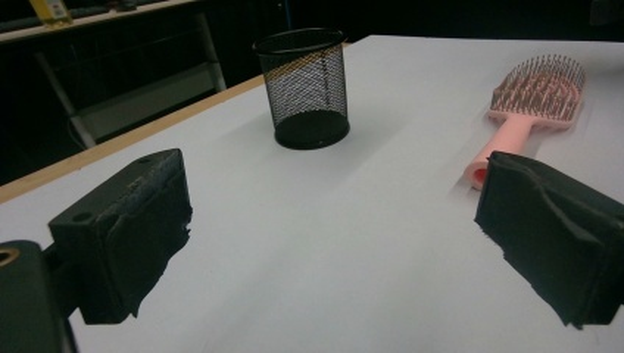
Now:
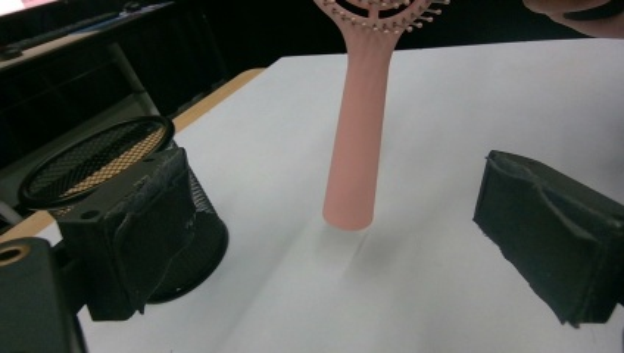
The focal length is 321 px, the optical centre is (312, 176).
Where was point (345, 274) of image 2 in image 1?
[437, 147]
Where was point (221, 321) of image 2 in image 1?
[352, 160]
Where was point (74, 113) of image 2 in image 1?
[154, 70]
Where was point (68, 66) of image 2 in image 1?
[159, 28]
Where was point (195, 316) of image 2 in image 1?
[333, 157]
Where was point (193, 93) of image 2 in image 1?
[255, 73]
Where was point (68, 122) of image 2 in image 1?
[148, 77]
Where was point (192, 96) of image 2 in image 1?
[253, 75]
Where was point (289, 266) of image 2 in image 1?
[396, 142]
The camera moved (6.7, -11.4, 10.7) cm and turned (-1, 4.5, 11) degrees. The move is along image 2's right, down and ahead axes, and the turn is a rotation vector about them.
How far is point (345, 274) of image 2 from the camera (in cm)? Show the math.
Match in image 1: (437, 147)
Lens distortion: small
Without the rotation = (437, 147) rotated by (1, -4.5, -11) degrees = (401, 122)
Parallax in y = 122 − 274 = -152 px
Pixels from centre = 122 − 176 = -54 px
Depth = (focal length × move down − pixels from centre × move ahead) / parallax = (321 × (-11.4) − (-54) × 10.7) / (-152) = (-3659.4 − (-577.8)) / (-152) = -3081.6 / (-152) = 20.3 cm
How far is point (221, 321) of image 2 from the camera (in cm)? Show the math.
Match in image 1: (352, 160)
Lens distortion: small
Without the rotation = (352, 160) rotated by (1, -4.5, -11) degrees = (322, 150)
Parallax in y = 150 − 321 = -171 px
Pixels from centre = 150 − 176 = -26 px
Depth = (focal length × move down − pixels from centre × move ahead) / parallax = (321 × (-11.4) − (-26) × 10.7) / (-171) = (-3659.4 − (-278.2)) / (-171) = -3381.2 / (-171) = 19.8 cm
